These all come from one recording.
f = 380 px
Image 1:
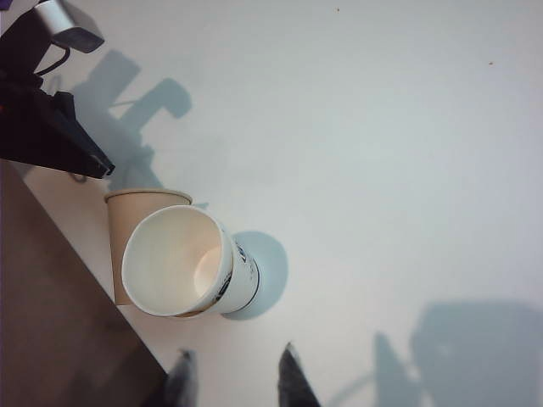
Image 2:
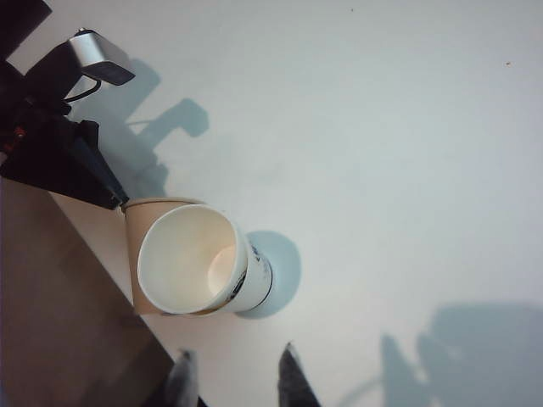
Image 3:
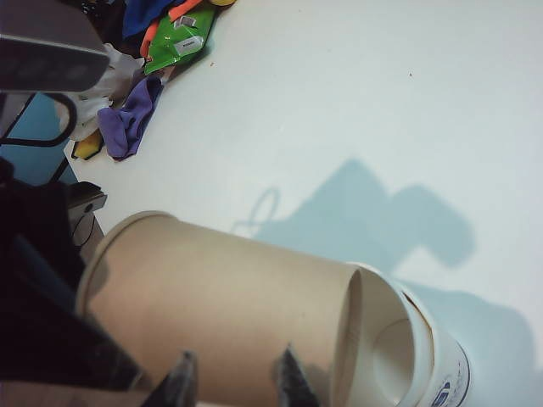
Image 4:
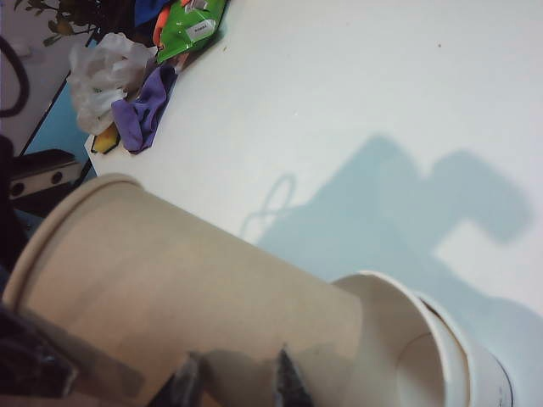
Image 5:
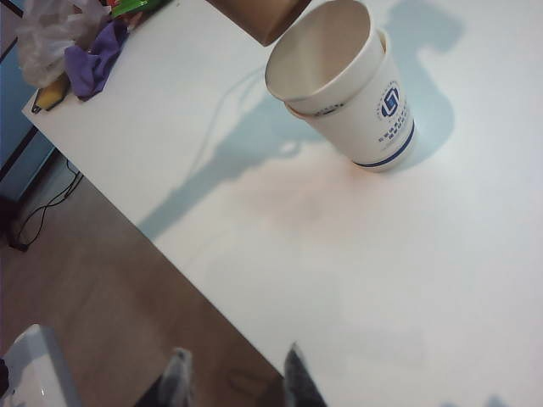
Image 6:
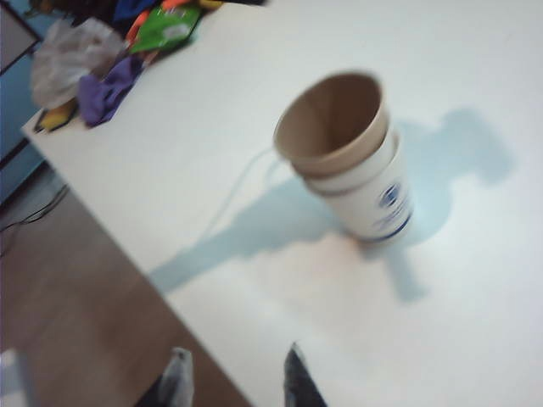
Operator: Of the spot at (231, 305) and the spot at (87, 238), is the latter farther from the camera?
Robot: Yes
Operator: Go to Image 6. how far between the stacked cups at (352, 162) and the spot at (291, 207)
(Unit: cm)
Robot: 16.4
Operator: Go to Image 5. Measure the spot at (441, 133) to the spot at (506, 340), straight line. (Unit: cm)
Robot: 14.5
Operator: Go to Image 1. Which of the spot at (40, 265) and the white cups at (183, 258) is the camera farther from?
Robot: spot at (40, 265)
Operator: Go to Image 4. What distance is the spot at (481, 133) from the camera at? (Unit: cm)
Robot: 26.1
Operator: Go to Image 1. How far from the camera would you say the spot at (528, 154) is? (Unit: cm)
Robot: 31.5
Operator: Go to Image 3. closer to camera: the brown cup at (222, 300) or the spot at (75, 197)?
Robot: brown cup at (222, 300)
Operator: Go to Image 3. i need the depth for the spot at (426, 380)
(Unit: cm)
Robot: 16.5
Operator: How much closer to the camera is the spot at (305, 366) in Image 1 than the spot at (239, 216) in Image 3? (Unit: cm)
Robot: 13.3
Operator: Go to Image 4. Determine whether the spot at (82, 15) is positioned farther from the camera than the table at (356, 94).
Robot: Yes
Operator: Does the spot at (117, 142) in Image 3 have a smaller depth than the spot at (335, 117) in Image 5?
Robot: No
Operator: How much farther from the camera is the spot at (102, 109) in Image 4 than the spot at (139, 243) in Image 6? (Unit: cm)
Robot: 26.0
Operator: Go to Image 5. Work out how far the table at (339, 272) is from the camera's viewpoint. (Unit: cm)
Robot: 27.9
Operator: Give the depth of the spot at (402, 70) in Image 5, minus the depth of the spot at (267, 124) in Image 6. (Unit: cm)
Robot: -17.1
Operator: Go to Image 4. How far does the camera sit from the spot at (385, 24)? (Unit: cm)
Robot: 37.4
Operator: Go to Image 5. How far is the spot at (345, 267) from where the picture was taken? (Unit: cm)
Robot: 27.8
